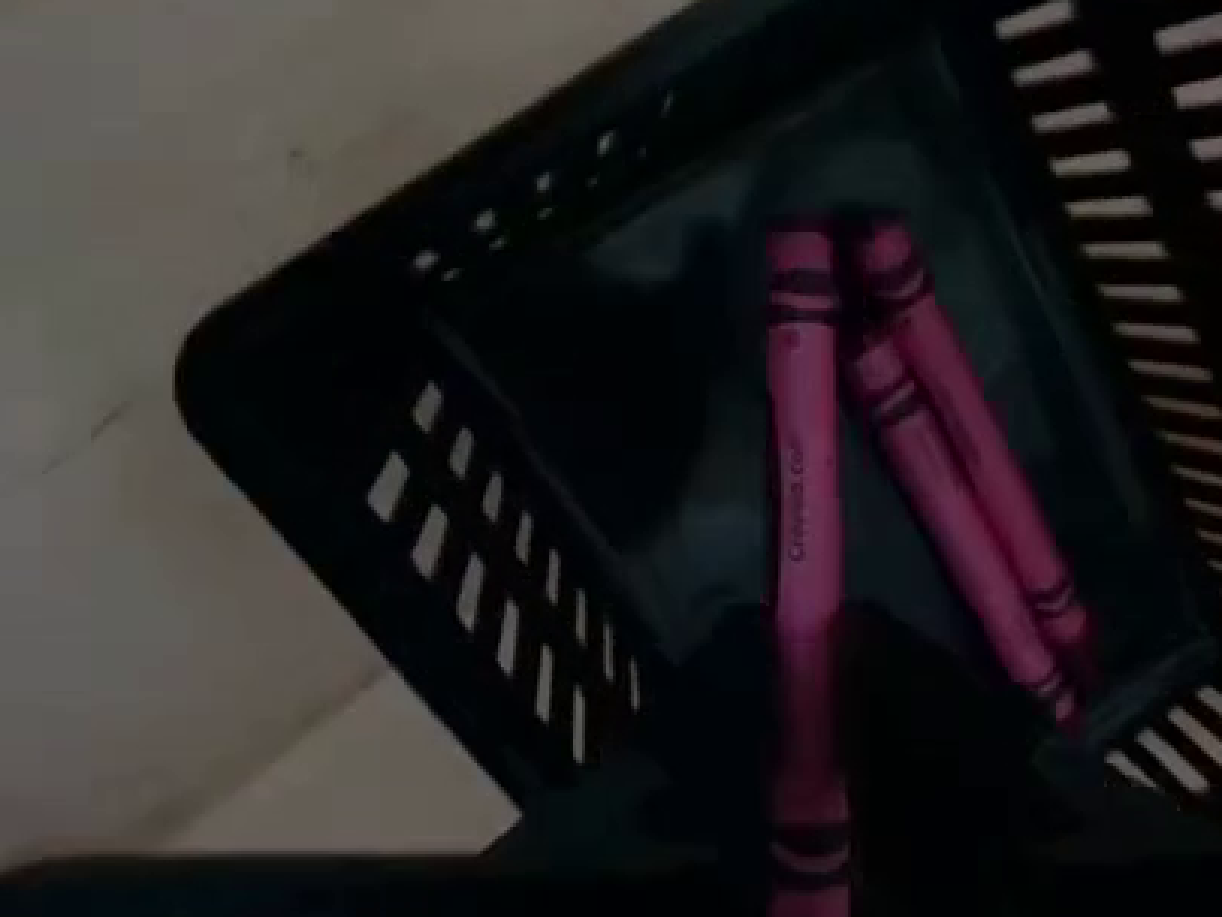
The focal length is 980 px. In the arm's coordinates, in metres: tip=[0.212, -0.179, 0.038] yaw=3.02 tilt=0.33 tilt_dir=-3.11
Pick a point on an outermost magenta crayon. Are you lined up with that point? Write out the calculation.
Outermost magenta crayon: pixel (810, 493)
Where the gripper would land: (700, 514)
Gap right in the image ≈ 0.000 m
Gap up in the image ≈ 0.017 m
Image right, in the arm's axes = (cos(yaw), sin(yaw)) = (cos(3.02), sin(3.02)) = (-0.993, 0.121)
Image up, in the arm's axes = (-sin(yaw), cos(yaw)) = (-0.121, -0.993)
Move = gap right * image right + gap up * image up = 0.000 * (-0.993, 0.121) + 0.017 * (-0.121, -0.993) = (-0.002, -0.017) m
Target = tip + move = (0.212, -0.179) + (-0.002, -0.017) = (0.210, -0.196) m
Length of the move = sqrt((-0.002)^2 + (-0.017)^2) = 0.017 m
Lined up (within 0.02 m)? 0.017 < 0.02, so yes
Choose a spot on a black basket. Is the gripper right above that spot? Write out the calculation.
Black basket: pixel (1096, 88)
Where the gripper would land: (700, 514)
Gap right in the image ≈ 0.046 m
Gap up in the image ≈ 0.061 m
Image right, in the arm's axes = (cos(yaw), sin(yaw)) = (cos(3.02), sin(3.02)) = (-0.993, 0.121)
Image up, in the arm's axes = (-sin(yaw), cos(yaw)) = (-0.121, -0.993)
Move = gap right * image right + gap up * image up = 0.046 * (-0.993, 0.121) + 0.061 * (-0.121, -0.993) = (-0.053, -0.055) m
Target = tip + move = (0.212, -0.179) + (-0.053, -0.055) = (0.159, -0.234) m
Length of the move = sqrt((-0.053)^2 + (-0.055)^2) = 0.076 m
Lined up (within 0.02 m)? 0.076 >= 0.02, so no
